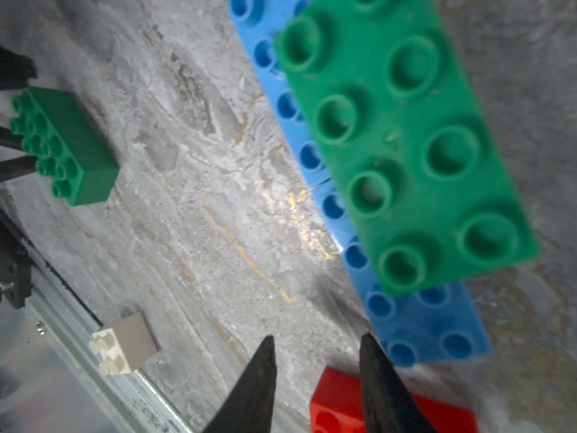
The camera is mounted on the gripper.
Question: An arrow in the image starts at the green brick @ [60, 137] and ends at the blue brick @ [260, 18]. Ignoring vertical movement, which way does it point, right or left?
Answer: right

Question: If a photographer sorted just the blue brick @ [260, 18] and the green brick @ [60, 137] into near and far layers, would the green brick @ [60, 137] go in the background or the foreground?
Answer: the background

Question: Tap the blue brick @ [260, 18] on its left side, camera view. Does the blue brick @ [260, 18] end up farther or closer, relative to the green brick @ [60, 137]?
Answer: farther

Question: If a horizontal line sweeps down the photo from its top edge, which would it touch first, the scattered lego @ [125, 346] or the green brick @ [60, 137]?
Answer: the green brick

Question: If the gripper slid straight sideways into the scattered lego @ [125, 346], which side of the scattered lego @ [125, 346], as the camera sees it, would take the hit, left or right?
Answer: right

